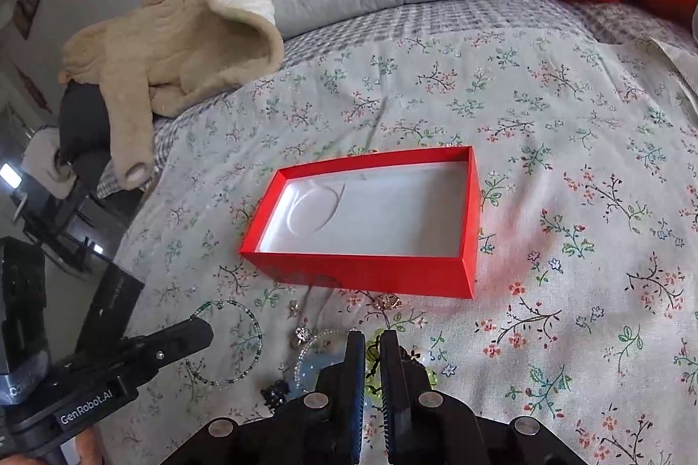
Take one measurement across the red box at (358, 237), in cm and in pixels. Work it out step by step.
Real size: about 10.6 cm
Edge pixels: (355, 289), (364, 155)
Apparent size = sqrt((364 - 355)^2 + (289 - 155)^2) = 134 px
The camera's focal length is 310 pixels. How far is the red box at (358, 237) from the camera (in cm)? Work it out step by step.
Distance from the camera = focal length * real size / apparent size = 310 * 10.6 / 134 = 24.5 cm
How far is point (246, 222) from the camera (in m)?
0.338
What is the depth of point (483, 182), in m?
0.249
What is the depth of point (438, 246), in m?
0.190
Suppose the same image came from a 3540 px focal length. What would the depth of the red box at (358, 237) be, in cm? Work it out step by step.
Distance from the camera = focal length * real size / apparent size = 3540 * 10.6 / 134 = 280.0 cm
